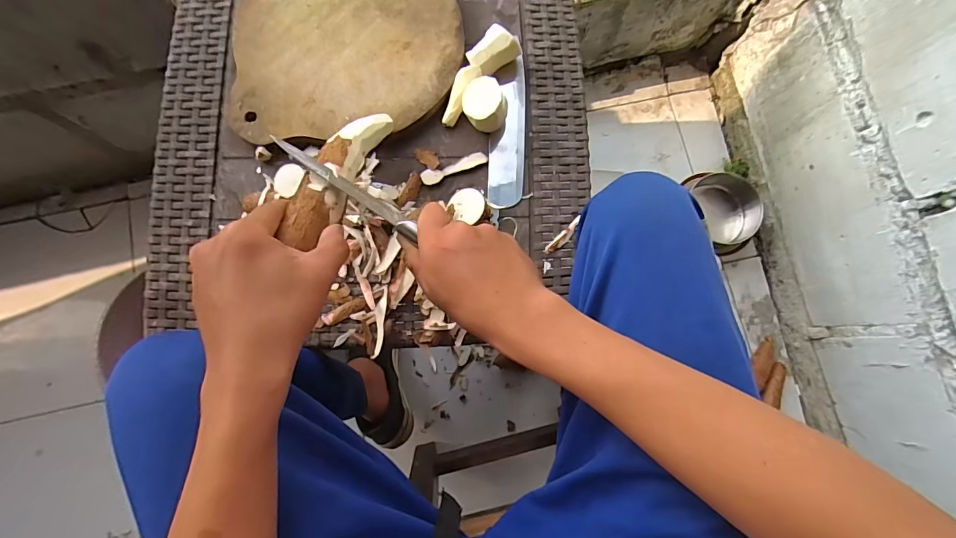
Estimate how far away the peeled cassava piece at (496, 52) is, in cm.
43.6
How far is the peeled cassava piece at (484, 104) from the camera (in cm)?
42.6
